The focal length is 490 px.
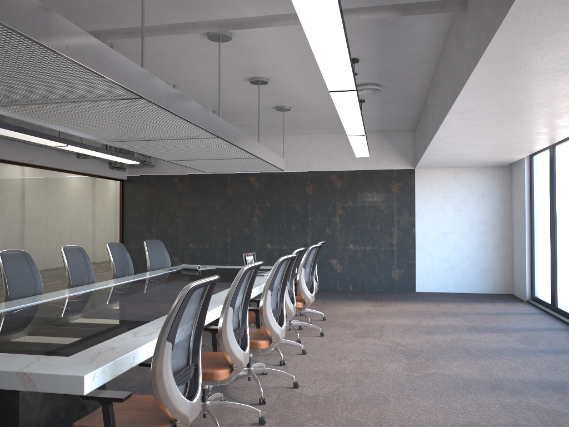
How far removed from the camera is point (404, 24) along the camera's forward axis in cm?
478

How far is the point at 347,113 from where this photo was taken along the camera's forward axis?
4.62 meters

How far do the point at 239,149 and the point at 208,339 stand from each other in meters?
2.35

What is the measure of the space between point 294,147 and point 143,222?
392 centimetres

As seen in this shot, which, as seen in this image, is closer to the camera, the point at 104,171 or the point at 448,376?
the point at 448,376

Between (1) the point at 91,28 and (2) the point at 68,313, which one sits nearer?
(2) the point at 68,313

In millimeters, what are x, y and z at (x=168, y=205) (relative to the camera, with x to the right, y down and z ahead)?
(-2663, -172, 11274)

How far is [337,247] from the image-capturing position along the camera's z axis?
10502 millimetres

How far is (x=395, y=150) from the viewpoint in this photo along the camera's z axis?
1030cm

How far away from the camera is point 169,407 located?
2312 mm

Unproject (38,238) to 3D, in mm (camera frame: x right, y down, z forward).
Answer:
(-4346, 436, 8691)

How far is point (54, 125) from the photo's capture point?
4476mm

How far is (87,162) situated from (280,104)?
4423 mm

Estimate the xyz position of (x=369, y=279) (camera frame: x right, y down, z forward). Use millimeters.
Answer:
(1781, 1396, 10358)

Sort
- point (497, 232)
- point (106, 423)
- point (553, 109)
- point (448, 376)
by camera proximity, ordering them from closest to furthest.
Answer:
point (106, 423) < point (448, 376) < point (553, 109) < point (497, 232)

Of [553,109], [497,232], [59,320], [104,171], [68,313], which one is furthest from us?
[104,171]

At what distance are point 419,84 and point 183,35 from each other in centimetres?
344

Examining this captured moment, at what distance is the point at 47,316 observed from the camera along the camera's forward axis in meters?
3.63

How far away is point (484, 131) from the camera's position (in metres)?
6.03

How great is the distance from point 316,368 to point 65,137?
5.50 metres

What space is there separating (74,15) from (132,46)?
2.81 ft

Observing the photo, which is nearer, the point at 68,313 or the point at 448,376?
the point at 68,313

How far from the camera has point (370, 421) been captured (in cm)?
354
